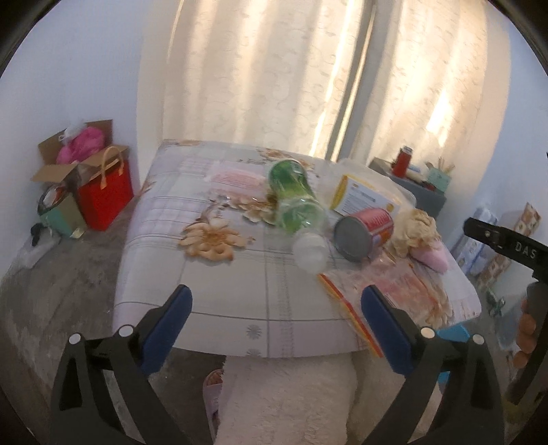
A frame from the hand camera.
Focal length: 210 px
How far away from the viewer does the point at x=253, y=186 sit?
Approximately 37.8cm.
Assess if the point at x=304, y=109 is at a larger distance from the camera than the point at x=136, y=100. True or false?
true
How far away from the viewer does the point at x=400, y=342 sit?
6.2cm.
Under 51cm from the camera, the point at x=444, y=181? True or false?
false
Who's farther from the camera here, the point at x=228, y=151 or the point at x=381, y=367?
The point at x=228, y=151 is deeper.
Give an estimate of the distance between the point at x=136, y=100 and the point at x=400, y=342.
Close to 122.0cm.
